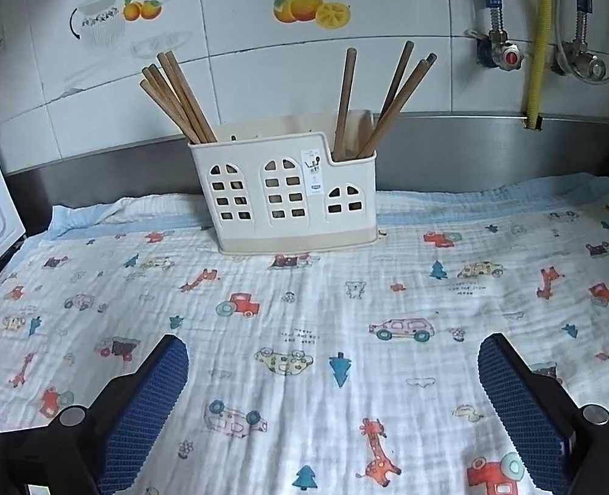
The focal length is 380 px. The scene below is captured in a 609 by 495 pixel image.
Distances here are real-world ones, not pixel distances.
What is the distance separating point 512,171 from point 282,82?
354mm

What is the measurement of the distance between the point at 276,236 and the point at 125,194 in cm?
31.2

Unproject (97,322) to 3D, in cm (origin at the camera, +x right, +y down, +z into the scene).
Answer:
(-23.2, 8.5, 36.9)

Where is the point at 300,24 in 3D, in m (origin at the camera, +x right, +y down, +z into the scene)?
(-0.009, -0.290, 0.428)

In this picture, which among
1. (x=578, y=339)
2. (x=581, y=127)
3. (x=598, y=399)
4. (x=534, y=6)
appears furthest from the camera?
(x=581, y=127)

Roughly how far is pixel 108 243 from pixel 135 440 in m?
0.505

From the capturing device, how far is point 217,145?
36.6cm

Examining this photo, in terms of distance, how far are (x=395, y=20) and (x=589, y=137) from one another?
34.1 cm

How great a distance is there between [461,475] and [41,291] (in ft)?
1.742

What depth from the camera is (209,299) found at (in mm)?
384

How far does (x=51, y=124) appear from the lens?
536mm

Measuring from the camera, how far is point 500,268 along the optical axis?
0.354 metres

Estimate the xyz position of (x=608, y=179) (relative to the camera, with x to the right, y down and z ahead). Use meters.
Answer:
(0.462, -0.100, 0.430)

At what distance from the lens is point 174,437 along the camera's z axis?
25.1cm

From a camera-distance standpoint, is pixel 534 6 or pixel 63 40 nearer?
pixel 534 6

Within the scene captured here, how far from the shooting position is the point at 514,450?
0.200 metres

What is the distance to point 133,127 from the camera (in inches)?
20.89

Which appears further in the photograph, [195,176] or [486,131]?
[195,176]

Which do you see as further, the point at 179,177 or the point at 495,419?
the point at 179,177

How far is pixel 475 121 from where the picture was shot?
44.9 cm

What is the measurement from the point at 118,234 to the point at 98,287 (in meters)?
0.127

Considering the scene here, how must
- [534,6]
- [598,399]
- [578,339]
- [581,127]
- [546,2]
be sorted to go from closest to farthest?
[598,399], [578,339], [546,2], [534,6], [581,127]

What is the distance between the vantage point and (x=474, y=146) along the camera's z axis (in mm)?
468
